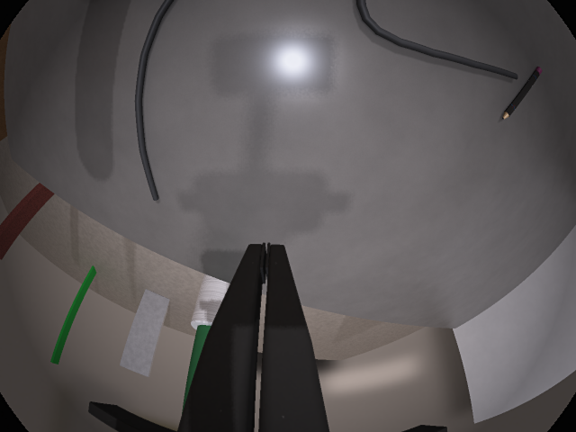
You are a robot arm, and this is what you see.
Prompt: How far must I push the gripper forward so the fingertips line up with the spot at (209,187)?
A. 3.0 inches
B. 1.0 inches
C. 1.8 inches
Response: A.

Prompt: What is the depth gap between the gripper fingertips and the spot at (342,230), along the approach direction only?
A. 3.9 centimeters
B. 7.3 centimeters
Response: B.

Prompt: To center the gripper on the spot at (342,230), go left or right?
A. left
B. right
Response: B.

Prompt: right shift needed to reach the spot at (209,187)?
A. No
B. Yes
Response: A.

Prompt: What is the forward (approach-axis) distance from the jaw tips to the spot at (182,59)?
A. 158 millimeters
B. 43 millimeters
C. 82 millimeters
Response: C.

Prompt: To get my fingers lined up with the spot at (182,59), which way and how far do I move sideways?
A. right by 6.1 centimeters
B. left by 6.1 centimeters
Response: B.

